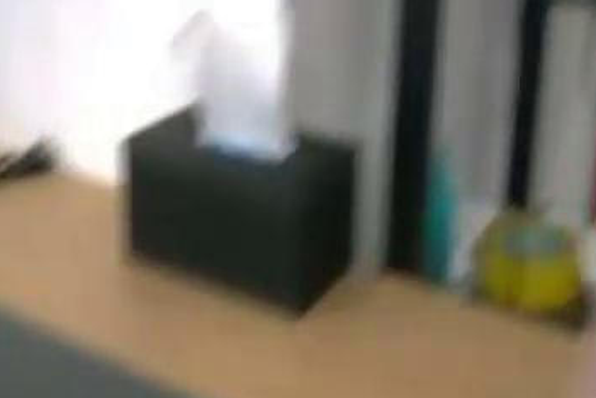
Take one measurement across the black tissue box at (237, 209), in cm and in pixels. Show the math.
Physical span ≈ 22.0 cm
Edges: (129, 185), (353, 235)
Apparent span = sqrt((353 - 129)^2 + (235 - 185)^2) = 230 px
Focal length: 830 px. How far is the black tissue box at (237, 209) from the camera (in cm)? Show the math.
Depth = focal length * physical span / apparent span = 830 * 22.0 / 230 = 79.4 cm
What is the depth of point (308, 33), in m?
0.888
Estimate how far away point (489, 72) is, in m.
1.295
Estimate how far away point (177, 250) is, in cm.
81.0
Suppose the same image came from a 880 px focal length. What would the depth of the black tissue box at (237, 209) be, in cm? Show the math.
Depth = focal length * physical span / apparent span = 880 * 22.0 / 230 = 84.2 cm
